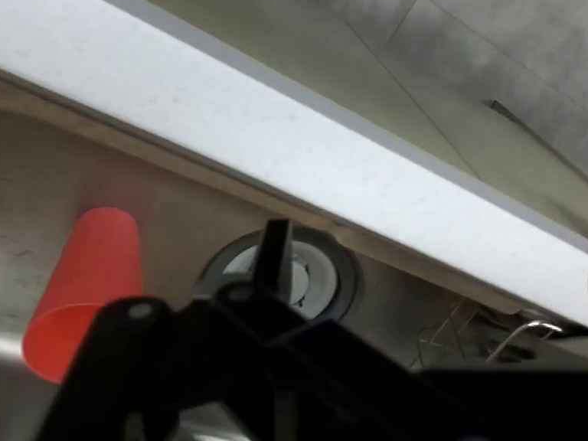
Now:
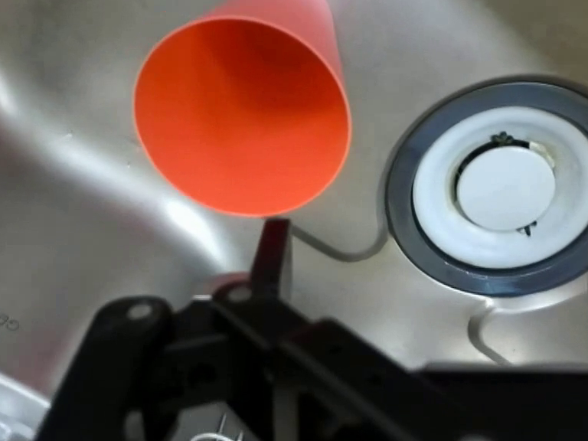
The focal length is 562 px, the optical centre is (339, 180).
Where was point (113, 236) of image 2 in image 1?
[9, 386]
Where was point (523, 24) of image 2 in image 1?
[258, 209]
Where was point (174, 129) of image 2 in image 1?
[47, 349]
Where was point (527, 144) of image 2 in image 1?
hidden
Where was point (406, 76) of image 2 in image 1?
[195, 245]
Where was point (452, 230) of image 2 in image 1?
hidden
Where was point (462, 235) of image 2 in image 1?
hidden
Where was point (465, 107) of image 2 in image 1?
[238, 252]
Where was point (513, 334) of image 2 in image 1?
hidden
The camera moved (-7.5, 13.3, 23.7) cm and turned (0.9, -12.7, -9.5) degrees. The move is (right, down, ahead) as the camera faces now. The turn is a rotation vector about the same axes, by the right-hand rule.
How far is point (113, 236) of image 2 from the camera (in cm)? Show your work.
Same point in image 1: (9, 386)
Lens distortion: small
Without the rotation = (9, 386) rotated by (-0.9, 12.7, 9.5) degrees = (132, 333)
Disparity in y = 333 − 236 = 97 px
Pixels from centre = 333 − 180 = 153 px
Depth = (focal length × move down − pixels from centre × move ahead) / disparity = (562 × 13.3 − 153 × 23.7) / 97 = (7474.6 − 3626.1) / 97 = 3848.5 / 97 = 39.7 cm
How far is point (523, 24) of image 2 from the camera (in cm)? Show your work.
Same point in image 1: (258, 209)
Lens distortion: small
Without the rotation = (258, 209) rotated by (-0.9, 12.7, 9.5) degrees = (378, 214)
Disparity in y = 214 − 24 = 190 px
Pixels from centre = 214 − 180 = 34 px
Depth = (focal length × move down − pixels from centre × move ahead) / disparity = (562 × 13.3 − 34 × 23.7) / 190 = (7474.6 − 805.8) / 190 = 6668.8 / 190 = 35.1 cm
